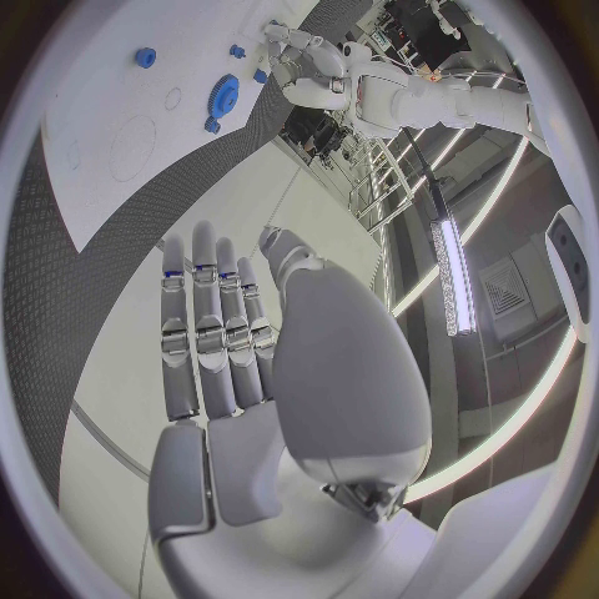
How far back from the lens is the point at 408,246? The point at 408,246 sits about 2.60 m away.
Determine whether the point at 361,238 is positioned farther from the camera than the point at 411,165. no
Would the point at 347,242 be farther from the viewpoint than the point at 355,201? no
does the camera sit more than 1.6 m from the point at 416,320 yes
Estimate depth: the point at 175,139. Maybe 0.16 m.
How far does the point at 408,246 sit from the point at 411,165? I'd say 1.53 m.
